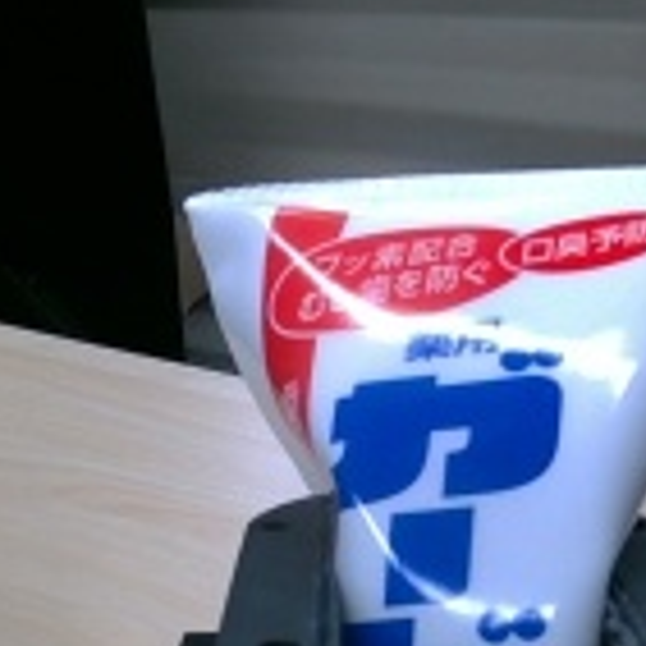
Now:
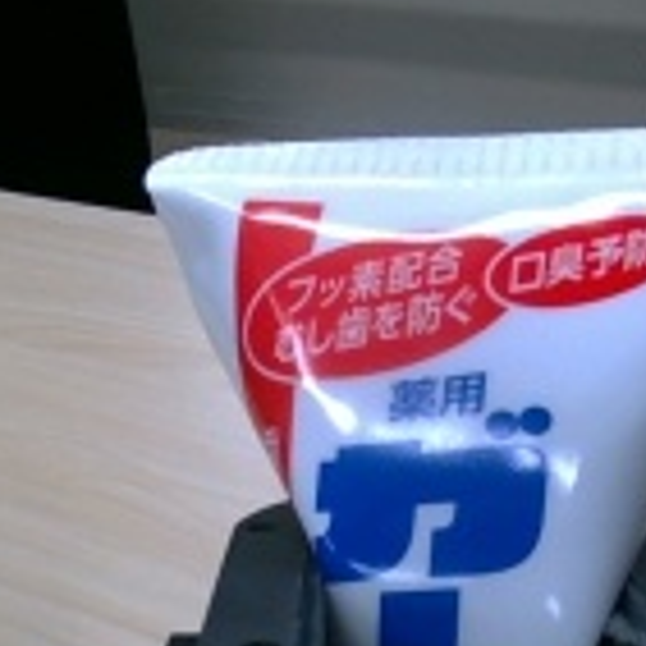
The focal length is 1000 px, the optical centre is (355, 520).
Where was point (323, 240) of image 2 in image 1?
moved
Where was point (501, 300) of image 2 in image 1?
moved
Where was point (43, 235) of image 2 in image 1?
[90, 386]
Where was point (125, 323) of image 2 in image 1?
[171, 484]
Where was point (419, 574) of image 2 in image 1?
moved
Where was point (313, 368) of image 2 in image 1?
moved
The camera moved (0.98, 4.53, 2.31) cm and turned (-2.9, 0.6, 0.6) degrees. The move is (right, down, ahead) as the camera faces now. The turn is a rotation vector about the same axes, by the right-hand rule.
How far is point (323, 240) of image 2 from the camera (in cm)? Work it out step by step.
Same point in image 1: it moved, so can't triangulate
Estimated depth ≈ 8.8 cm
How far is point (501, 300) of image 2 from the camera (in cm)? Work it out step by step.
Same point in image 1: it moved, so can't triangulate
Estimated depth ≈ 8.4 cm
